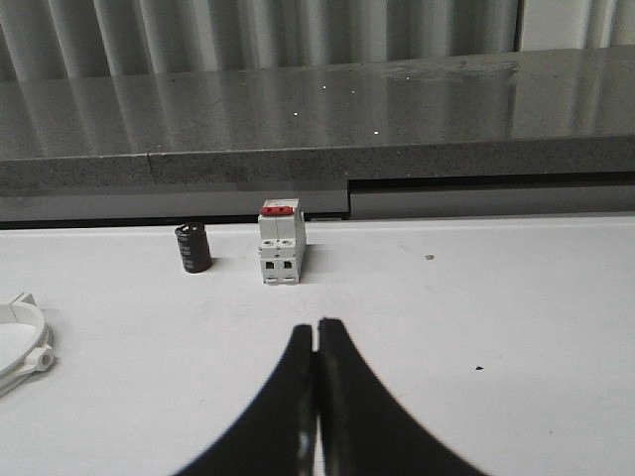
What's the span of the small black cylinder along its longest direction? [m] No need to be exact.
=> Around 0.05 meters
